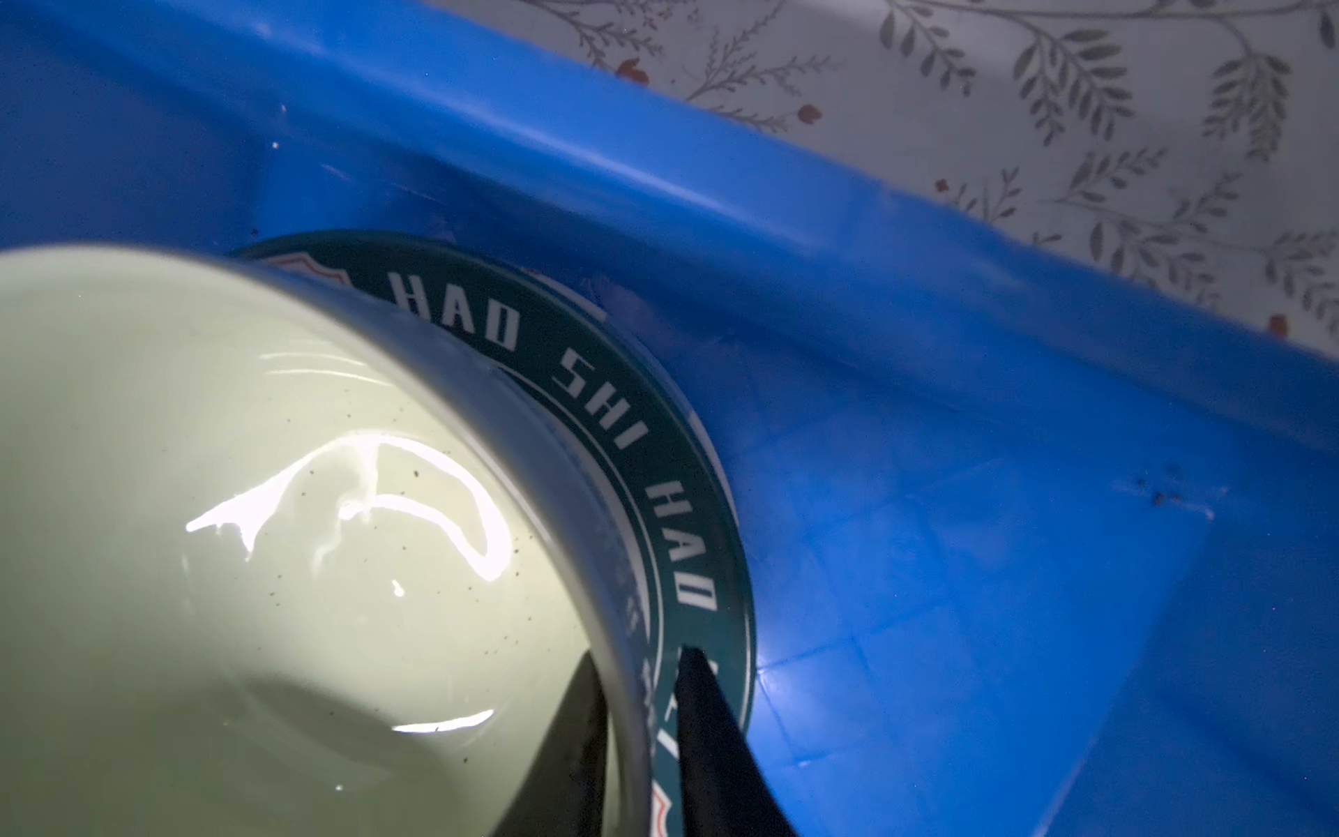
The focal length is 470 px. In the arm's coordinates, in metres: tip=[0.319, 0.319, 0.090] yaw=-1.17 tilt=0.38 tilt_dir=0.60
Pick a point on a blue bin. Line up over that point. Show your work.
Blue bin: at (1029, 466)
Where the gripper would land: (639, 675)
Error right in the picture ≈ 0.123 m
Error up in the picture ≈ 0.027 m
Picture right, in the arm's axes = (cos(yaw), sin(yaw)) = (cos(-1.17), sin(-1.17)) = (0.390, -0.921)
Picture up, in the arm's axes = (-sin(yaw), cos(yaw)) = (0.921, 0.390)
Move = error right × picture right + error up × picture up = 0.123 × (0.390, -0.921) + 0.027 × (0.921, 0.390) = (0.073, -0.103) m
Goal = tip + move = (0.319, 0.319) + (0.073, -0.103) = (0.392, 0.216) m
Distance to move = √(0.073² + (-0.103)²) = 0.126 m
Already lined up (within 0.02 m)? 0.126 ≥ 0.02, so no
